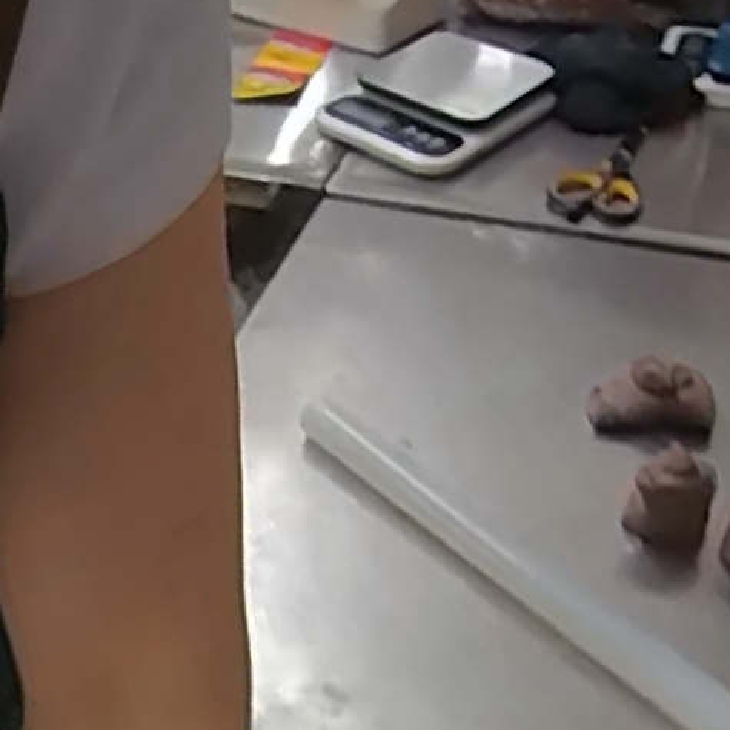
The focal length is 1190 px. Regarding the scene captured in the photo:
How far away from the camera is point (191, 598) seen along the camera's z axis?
1.152 ft

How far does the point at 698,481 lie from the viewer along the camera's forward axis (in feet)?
2.197

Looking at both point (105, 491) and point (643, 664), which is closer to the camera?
point (105, 491)

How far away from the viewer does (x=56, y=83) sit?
0.838ft

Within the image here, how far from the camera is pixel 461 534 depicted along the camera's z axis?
0.680 metres

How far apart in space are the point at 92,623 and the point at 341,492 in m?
0.368

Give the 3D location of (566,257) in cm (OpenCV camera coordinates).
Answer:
(15.2, -8.1, 89.7)

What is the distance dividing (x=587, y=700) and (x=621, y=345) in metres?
0.320

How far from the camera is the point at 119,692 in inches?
13.44

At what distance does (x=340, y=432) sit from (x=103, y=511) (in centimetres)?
39.8

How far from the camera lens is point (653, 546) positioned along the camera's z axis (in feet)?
2.261

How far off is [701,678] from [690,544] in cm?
10.7

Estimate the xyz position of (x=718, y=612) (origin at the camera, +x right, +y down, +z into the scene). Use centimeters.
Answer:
(19.7, 13.7, 67.2)

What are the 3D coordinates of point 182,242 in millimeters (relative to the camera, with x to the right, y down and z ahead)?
(-50, -34, 324)

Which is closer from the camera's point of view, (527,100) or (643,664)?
(643,664)

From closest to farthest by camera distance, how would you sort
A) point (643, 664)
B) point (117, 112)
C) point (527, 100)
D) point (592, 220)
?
1. point (117, 112)
2. point (643, 664)
3. point (592, 220)
4. point (527, 100)

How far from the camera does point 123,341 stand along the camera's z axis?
1.089 ft

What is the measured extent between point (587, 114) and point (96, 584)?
83.2 centimetres

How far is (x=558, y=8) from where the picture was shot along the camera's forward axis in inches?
45.81

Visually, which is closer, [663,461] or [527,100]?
[663,461]

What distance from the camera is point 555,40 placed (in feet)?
3.707

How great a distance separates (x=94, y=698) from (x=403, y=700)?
29.0 centimetres

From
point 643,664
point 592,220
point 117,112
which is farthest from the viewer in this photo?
point 592,220
